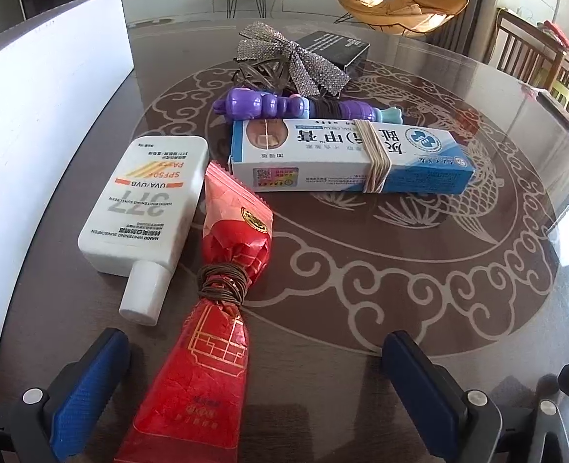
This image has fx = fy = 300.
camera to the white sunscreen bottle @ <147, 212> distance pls 0.125 m.
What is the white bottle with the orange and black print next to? It is next to the red wrapper that is tied in the middle.
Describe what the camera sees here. Several small items sit close together on a dark tabletop decorated with pale swirling patterns. They include a white bottle, a shiny red wrapper tied in the middle, a blue-and-white box, a purple object and a glittery silver bow. Gripper fingers show at the bottom, and part of a wooden chair is visible in the background.
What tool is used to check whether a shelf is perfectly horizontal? A spirit level
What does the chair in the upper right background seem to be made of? It seems to be made of wood.
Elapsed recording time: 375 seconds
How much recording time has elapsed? 375 seconds of recording time have elapsed.
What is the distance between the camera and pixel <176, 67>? 0.271 m.
